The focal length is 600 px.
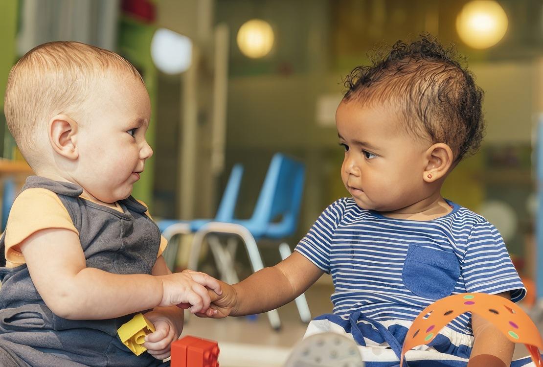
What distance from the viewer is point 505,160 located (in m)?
4.96

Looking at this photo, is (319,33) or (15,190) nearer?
(15,190)

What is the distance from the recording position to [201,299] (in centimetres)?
71

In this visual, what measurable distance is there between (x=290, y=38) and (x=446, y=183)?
1.98 metres

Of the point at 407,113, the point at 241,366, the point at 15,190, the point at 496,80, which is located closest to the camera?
the point at 407,113

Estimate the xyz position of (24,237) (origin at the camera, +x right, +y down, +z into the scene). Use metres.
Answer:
(-0.27, 0.06, 0.64)

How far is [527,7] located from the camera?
4957 millimetres

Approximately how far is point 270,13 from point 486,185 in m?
2.52

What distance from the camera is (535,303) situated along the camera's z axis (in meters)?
3.06

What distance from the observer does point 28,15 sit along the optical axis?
9.14 feet

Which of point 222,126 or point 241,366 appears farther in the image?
point 222,126

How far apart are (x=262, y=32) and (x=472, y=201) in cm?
247

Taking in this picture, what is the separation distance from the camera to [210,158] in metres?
5.47

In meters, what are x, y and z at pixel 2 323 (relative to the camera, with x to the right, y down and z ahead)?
(-0.32, 0.17, 0.71)

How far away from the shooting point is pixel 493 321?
607 mm

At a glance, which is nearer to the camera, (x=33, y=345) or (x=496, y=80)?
(x=33, y=345)

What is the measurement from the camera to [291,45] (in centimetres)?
565

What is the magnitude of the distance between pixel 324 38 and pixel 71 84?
16.8 feet

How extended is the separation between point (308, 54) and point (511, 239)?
2.43 meters

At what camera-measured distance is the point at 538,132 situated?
3023 mm

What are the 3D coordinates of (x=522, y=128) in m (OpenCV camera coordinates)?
(2.05, -0.45, 4.89)

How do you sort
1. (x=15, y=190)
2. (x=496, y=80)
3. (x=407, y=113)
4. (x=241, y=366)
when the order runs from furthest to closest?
1. (x=496, y=80)
2. (x=15, y=190)
3. (x=241, y=366)
4. (x=407, y=113)

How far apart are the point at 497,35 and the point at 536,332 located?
4.93m
